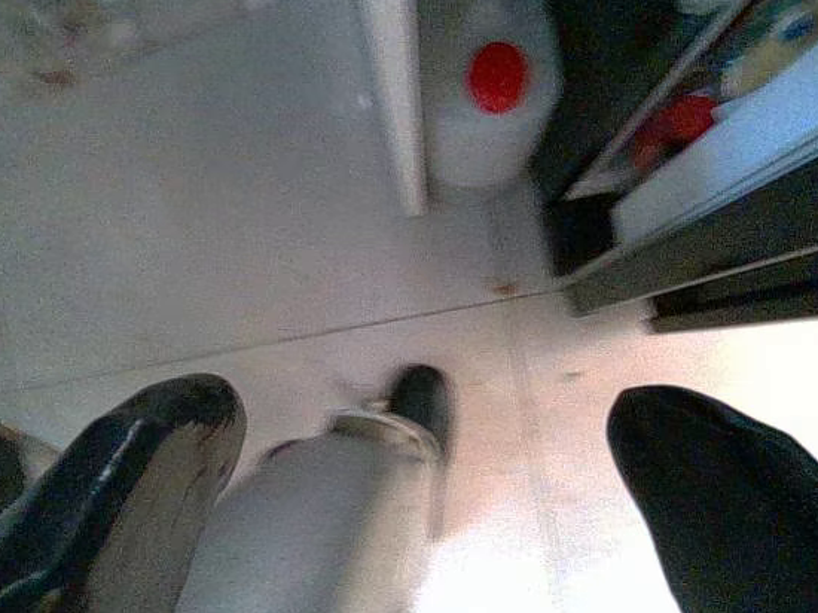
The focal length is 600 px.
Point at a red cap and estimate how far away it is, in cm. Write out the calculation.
Position in the image: (493, 78)
Edges: (497, 42), (497, 115)
Size in pixels = 115 − 42 = 73 px
Real size ≈ 4.7 cm
Depth = focal length × real size / size in pixels = 600 × 4.7 / 73 = 38.6 cm
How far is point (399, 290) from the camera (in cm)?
62.7
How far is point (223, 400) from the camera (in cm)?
9.7
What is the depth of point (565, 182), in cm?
52.3
